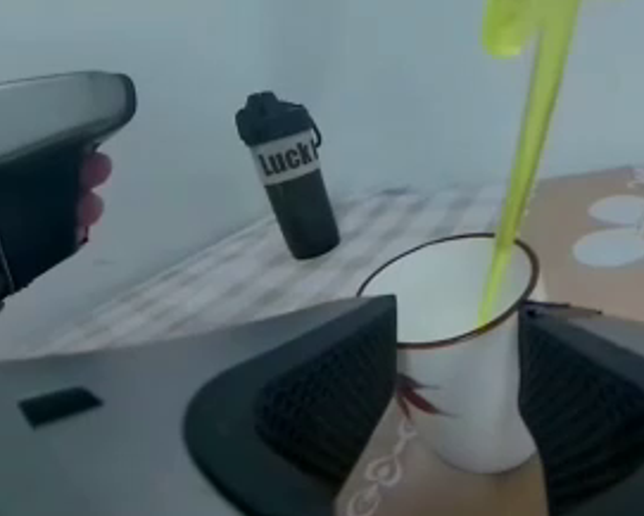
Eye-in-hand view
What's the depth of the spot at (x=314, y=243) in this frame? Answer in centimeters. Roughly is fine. approx. 49 centimeters
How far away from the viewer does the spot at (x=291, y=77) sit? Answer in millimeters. approx. 670 millimeters
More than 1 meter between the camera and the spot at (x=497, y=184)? no
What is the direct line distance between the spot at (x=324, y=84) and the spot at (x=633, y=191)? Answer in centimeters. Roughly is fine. approx. 54 centimeters
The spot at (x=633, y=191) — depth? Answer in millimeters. approx. 287 millimeters
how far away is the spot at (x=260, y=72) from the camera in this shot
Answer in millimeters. approx. 725 millimeters
